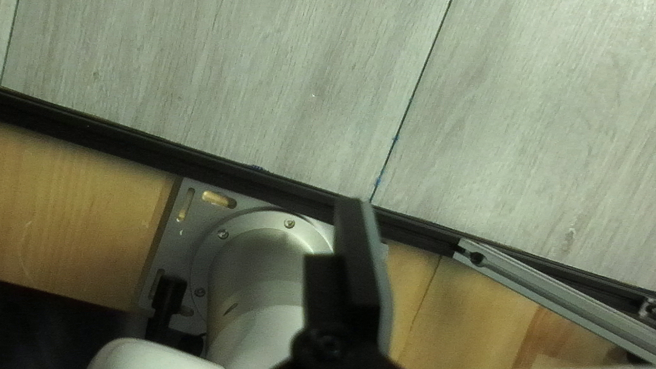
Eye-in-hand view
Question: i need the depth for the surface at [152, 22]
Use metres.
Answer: 0.483 metres

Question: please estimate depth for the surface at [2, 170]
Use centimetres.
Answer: 49.2 centimetres

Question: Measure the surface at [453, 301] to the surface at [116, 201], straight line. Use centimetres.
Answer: 29.9 centimetres

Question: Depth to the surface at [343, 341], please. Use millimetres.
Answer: 105 millimetres

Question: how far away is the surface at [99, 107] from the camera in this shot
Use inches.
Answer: 19.3 inches

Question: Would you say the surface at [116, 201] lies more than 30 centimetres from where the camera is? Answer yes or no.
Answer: Yes

